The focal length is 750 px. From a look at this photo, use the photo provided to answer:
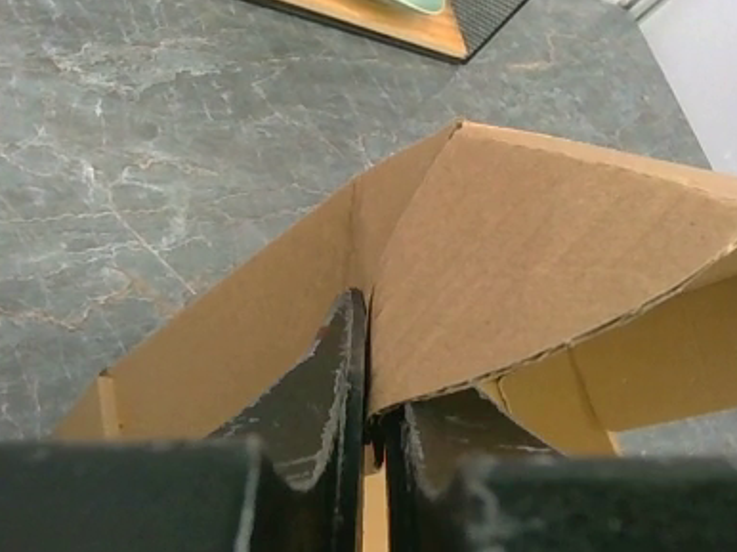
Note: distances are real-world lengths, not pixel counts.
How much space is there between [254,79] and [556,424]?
0.268m

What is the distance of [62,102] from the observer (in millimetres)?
372

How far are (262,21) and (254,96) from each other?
0.068 metres

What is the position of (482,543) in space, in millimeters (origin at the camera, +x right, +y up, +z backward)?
(5, -11, -32)

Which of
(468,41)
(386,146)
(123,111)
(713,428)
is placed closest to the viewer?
(123,111)

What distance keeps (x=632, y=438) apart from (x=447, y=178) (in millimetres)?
434

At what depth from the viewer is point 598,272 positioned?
0.094 metres

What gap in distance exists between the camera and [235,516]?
0.033 meters

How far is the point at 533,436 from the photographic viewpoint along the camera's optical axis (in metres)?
0.084

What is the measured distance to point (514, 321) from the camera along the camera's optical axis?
3.86 inches

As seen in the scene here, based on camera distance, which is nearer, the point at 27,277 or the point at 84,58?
the point at 27,277

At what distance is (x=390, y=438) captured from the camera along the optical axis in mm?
82

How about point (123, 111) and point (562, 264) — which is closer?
point (562, 264)

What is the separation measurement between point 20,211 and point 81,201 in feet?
0.093

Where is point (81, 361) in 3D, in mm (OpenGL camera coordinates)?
(-121, -36, -321)

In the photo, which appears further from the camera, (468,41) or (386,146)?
(468,41)

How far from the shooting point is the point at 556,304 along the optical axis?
96 mm

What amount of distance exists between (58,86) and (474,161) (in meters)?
0.320

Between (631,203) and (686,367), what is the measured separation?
0.283 metres

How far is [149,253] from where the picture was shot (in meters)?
0.362

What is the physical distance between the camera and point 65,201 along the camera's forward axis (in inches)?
13.76

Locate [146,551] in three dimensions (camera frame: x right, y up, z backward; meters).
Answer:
(-0.009, -0.011, -0.032)

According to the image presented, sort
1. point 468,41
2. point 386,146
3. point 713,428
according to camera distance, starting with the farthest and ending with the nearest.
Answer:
point 468,41, point 713,428, point 386,146
